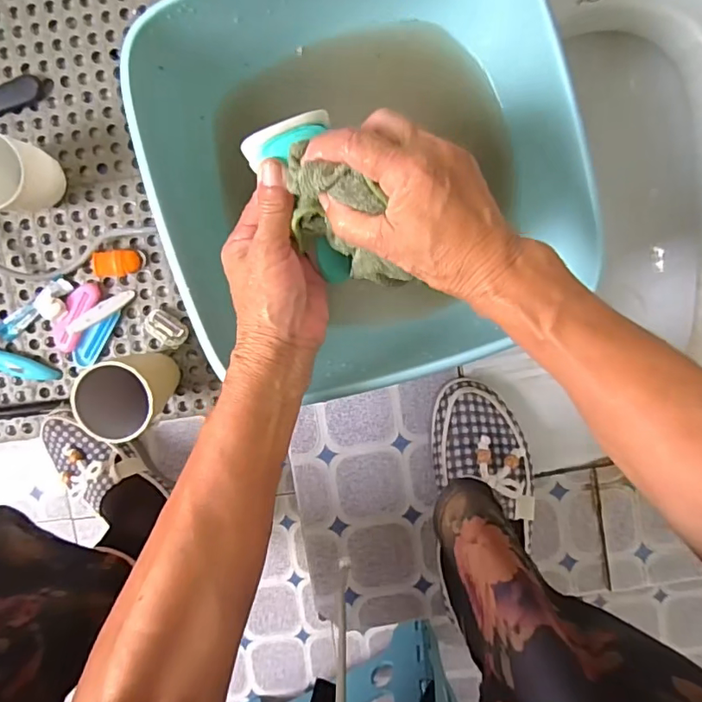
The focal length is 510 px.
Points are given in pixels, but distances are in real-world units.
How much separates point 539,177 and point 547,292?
0.609 ft

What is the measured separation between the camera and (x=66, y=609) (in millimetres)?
413

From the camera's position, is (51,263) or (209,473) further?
(51,263)

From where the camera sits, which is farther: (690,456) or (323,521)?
(323,521)

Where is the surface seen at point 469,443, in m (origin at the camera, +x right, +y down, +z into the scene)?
(0.109, 0.084, 0.477)

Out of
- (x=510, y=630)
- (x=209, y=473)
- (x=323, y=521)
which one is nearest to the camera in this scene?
(x=510, y=630)

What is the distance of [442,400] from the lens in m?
0.49

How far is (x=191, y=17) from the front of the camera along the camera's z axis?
14.61 inches

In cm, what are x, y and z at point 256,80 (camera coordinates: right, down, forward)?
(-8.5, -24.5, 44.9)

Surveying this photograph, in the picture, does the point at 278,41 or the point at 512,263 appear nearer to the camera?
the point at 512,263

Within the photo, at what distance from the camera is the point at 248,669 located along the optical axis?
689 millimetres

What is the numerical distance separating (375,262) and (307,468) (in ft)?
0.86

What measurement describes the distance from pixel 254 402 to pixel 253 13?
311 mm

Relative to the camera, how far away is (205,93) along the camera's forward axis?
42.8 centimetres

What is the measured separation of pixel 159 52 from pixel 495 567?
0.42m

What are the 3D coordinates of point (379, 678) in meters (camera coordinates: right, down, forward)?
(0.034, 0.392, 0.644)

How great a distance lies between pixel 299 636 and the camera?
678 millimetres

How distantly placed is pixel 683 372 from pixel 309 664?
612 millimetres

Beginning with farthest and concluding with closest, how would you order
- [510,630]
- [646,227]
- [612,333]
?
[646,227] > [612,333] > [510,630]

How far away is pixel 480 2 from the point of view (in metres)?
0.39

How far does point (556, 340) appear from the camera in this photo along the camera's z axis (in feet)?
0.92

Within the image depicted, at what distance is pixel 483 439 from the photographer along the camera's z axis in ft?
1.55

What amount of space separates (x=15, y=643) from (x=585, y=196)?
517 millimetres
